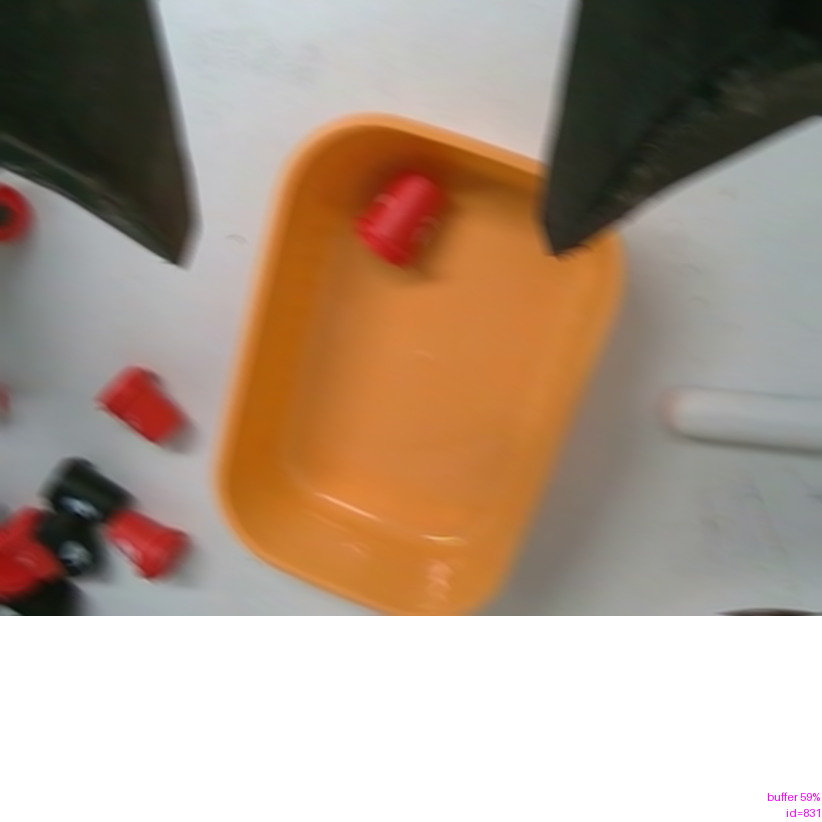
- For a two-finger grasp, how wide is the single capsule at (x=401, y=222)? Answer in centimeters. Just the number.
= 2.9
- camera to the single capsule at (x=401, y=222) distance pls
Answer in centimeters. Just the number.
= 37.5
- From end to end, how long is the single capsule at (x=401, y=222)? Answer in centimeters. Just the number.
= 4.6
